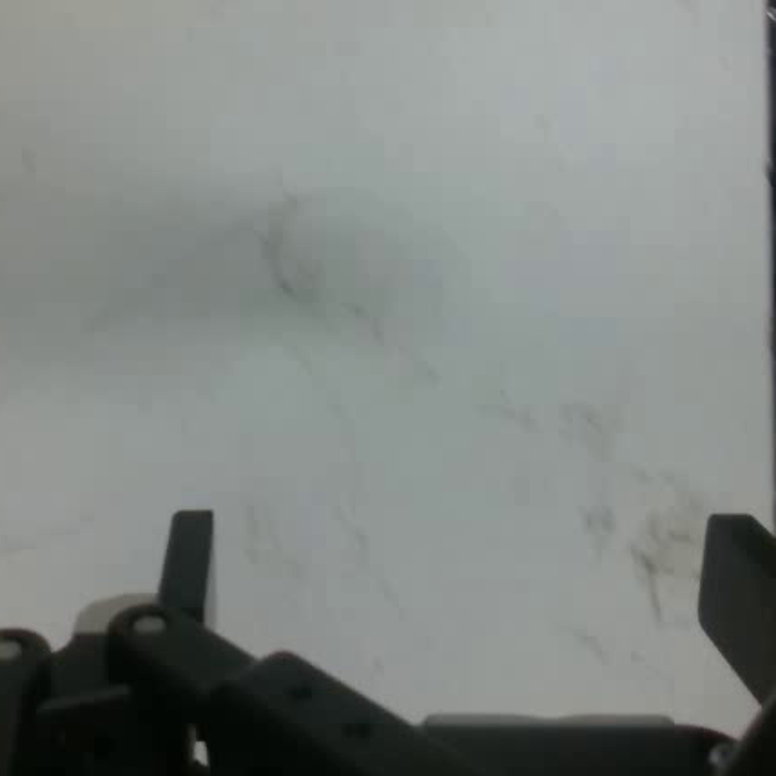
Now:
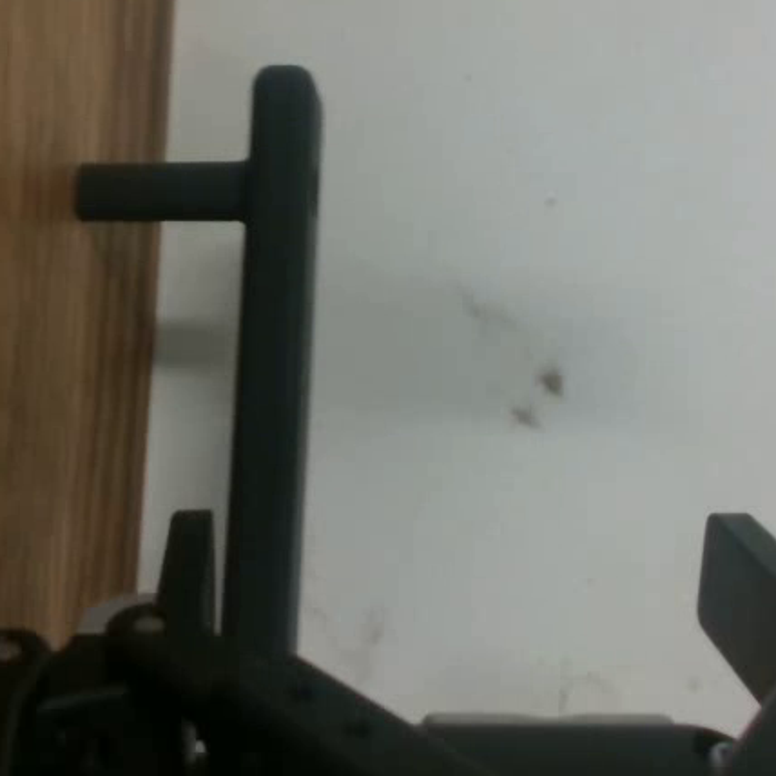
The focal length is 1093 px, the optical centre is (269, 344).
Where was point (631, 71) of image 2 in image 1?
out of view
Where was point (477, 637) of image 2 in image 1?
out of view
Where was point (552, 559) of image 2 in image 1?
out of view
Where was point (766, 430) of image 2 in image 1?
[64, 25]
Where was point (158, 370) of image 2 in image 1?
out of view
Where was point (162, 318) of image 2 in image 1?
out of view
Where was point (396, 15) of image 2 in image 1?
out of view
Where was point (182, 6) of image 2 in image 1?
out of view
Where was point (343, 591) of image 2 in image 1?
out of view
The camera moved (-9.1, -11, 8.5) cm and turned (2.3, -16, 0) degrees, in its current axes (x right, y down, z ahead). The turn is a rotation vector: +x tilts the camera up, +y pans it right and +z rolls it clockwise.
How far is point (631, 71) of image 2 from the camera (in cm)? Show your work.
Same point in image 1: out of view, so can't triangulate
Depth by eye ≈ 30.1 cm
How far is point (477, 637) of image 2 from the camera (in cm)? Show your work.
Same point in image 1: out of view, so can't triangulate
Depth by eye ≈ 28.6 cm
